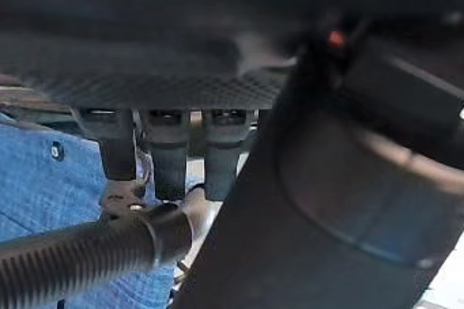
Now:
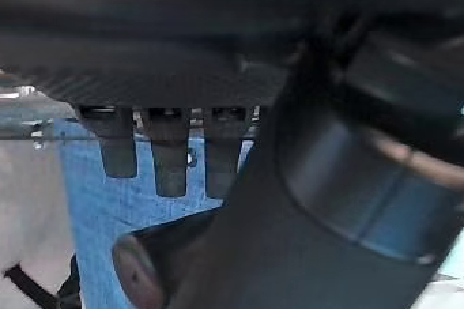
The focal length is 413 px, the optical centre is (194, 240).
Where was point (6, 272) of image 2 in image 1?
out of view
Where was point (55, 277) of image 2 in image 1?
out of view
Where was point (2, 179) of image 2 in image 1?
out of view
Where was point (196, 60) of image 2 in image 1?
on the gripper
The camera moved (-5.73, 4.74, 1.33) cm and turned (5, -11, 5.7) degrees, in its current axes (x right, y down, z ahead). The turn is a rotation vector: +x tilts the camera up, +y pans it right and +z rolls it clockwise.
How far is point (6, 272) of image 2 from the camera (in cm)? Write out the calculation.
Match in image 1: out of view, so can't triangulate
Depth by eye: about 87.0 cm
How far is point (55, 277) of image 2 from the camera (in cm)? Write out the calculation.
Match in image 1: out of view, so can't triangulate
Depth by eye: about 95.0 cm
